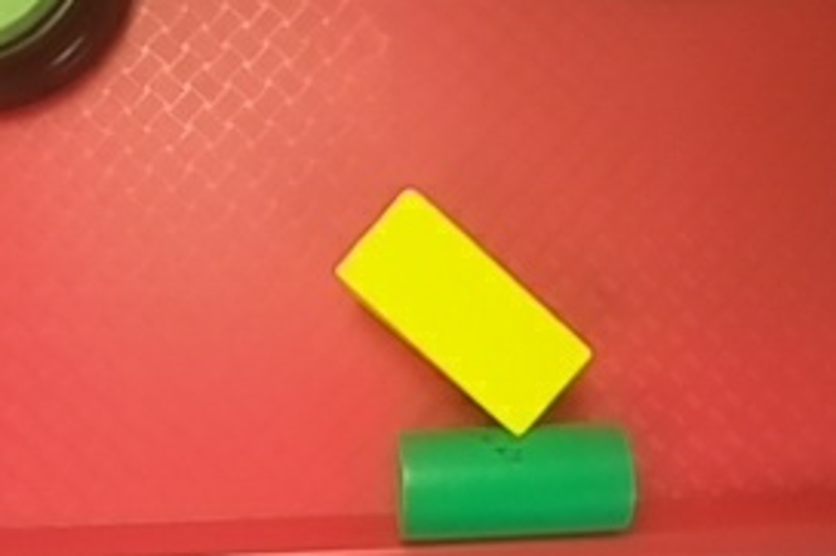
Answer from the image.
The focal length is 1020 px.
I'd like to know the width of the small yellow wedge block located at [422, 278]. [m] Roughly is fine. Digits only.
0.03
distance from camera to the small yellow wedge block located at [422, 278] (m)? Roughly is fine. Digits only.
0.26
